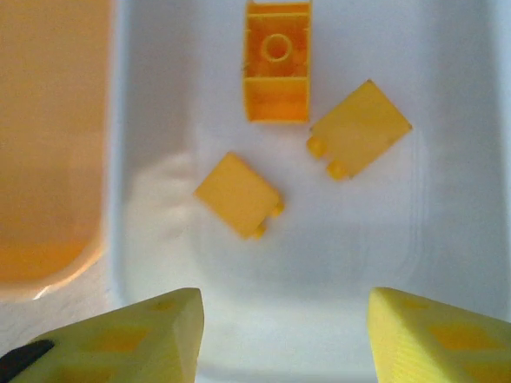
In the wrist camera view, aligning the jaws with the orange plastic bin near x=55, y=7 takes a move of 0.146 meters left and 0.075 meters up.
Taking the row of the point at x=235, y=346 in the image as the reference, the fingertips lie above it.
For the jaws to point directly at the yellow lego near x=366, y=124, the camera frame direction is up.
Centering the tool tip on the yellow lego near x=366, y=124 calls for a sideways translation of 0.040 meters right.
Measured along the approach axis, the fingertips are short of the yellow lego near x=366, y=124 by 0.090 meters.
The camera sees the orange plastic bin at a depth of 0.216 meters.
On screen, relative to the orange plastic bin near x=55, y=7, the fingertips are lower.
